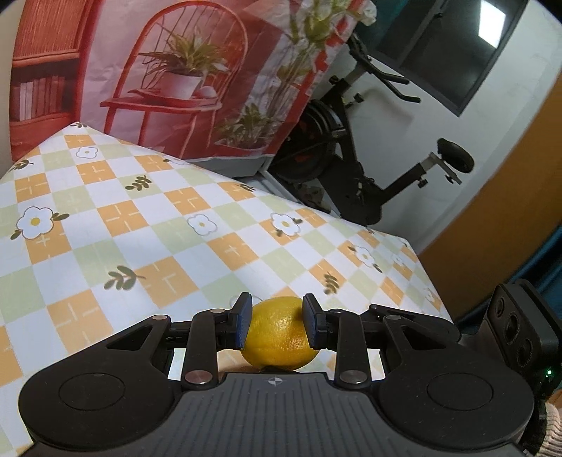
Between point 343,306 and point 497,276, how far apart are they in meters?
0.763

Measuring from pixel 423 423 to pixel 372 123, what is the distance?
1596mm

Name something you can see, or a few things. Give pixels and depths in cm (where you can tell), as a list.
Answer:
- checked tablecloth (148, 225): 31.3 cm
- yellow lemon (279, 332): 14.8 cm
- exercise bike (352, 155)

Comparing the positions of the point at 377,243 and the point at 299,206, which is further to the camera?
the point at 377,243

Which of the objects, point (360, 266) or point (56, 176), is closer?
point (56, 176)

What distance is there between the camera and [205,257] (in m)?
0.325

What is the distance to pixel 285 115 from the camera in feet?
3.811

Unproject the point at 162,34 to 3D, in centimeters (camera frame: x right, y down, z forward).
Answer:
(-30.1, -54.2, 49.6)

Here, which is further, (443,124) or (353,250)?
(443,124)

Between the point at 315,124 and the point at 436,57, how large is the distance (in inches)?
37.04

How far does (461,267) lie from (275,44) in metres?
1.064

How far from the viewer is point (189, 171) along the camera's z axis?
0.441m

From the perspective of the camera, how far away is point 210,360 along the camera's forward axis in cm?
7.0

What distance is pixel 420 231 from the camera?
1367 mm

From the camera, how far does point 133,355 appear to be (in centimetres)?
6.4

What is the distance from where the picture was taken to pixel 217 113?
0.887m

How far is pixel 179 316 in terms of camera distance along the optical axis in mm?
253

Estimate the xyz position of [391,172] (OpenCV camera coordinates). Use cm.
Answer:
(66.0, -37.6, 137.1)
